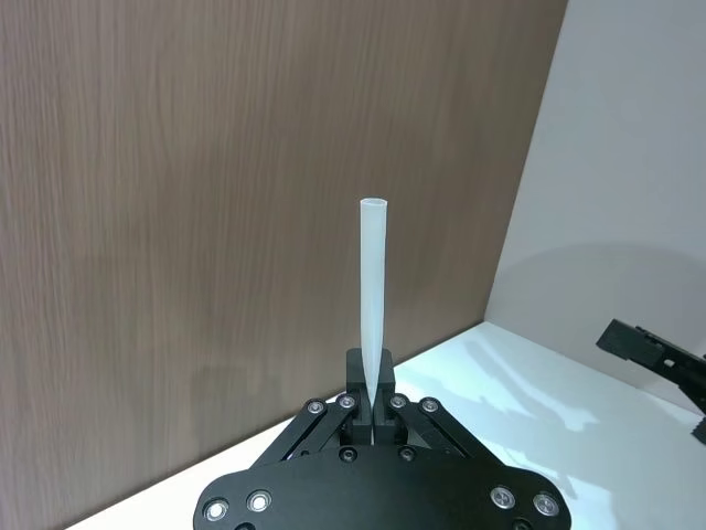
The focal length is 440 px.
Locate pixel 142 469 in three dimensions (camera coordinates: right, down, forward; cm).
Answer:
(-19.4, 18.8, 39.9)

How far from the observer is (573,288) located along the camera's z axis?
0.769 metres

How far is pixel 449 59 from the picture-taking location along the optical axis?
521 millimetres

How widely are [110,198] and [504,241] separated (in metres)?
0.709

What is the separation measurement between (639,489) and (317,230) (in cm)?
48.0

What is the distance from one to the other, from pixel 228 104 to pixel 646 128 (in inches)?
24.99

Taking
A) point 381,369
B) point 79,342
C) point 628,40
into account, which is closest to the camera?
point 381,369

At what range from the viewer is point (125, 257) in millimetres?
321

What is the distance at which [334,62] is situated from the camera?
0.399 m

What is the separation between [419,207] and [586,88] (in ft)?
1.229

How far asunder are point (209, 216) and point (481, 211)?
0.496 meters

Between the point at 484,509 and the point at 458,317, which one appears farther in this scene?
the point at 458,317

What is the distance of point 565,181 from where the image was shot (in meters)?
0.745

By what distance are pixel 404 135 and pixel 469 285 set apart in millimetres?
369

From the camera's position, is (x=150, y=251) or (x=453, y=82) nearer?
(x=150, y=251)

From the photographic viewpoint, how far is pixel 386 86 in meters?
0.460

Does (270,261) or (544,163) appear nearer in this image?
(270,261)

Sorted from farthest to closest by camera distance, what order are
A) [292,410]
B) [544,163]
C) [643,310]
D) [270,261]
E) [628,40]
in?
[544,163], [643,310], [628,40], [292,410], [270,261]

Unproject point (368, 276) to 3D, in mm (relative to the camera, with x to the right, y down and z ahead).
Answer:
(6, 3, 146)

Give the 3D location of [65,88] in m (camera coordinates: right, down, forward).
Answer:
(-0.174, -0.108, 0.260)

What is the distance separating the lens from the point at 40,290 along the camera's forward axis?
0.287m

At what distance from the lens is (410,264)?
24.37 inches

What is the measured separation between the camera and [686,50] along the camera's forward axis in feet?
1.982
